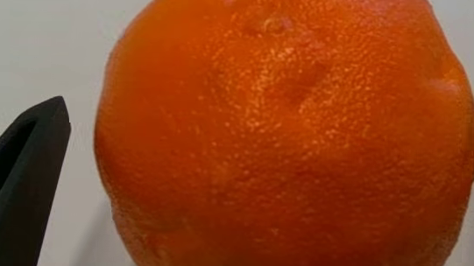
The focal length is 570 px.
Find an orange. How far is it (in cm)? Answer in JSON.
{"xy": [286, 132], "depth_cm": 8.1}
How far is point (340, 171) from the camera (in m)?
0.081
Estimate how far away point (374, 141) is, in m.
0.082
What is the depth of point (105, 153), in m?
0.094
